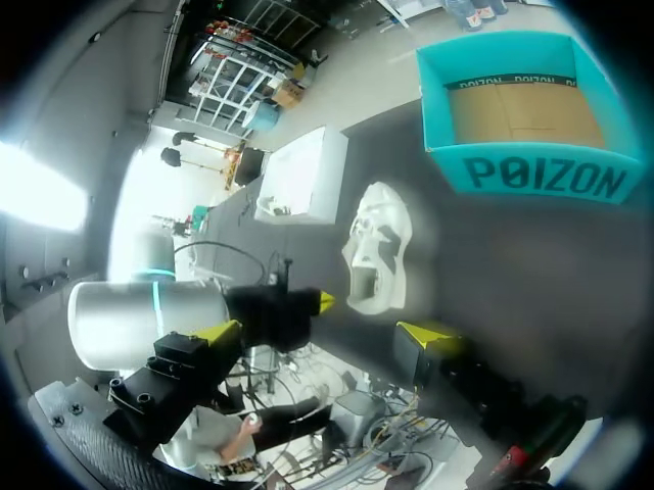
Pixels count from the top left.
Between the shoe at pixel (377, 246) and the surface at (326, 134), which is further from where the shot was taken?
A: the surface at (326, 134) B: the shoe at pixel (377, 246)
A
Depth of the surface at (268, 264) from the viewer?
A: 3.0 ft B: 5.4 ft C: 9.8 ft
A
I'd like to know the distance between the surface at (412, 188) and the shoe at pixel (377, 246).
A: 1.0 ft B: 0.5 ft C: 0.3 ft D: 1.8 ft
B
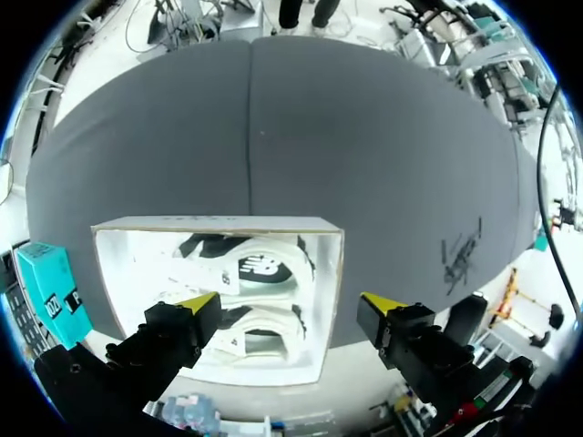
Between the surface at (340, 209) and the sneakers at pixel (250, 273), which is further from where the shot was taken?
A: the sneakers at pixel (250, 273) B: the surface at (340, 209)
B
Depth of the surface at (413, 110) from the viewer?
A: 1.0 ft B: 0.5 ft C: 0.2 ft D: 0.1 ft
A
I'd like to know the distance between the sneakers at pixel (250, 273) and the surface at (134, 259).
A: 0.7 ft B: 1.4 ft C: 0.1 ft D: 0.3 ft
A
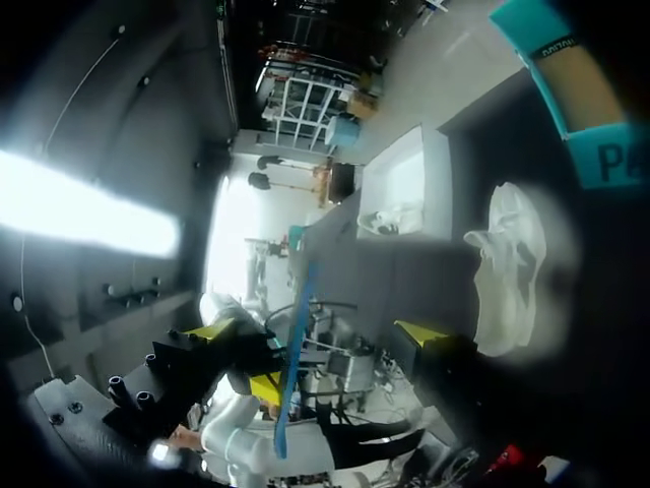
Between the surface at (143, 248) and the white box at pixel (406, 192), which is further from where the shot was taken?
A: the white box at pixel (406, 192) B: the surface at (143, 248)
B
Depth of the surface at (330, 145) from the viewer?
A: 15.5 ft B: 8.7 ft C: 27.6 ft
A
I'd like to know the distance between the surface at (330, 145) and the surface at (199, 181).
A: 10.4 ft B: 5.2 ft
A
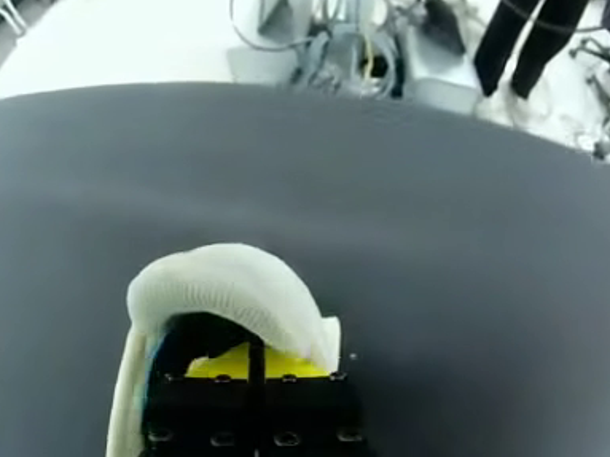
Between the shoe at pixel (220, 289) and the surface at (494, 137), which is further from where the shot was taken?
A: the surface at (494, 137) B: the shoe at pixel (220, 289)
A
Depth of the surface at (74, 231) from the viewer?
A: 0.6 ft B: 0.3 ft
A
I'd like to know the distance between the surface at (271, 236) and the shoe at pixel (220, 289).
0.3 ft
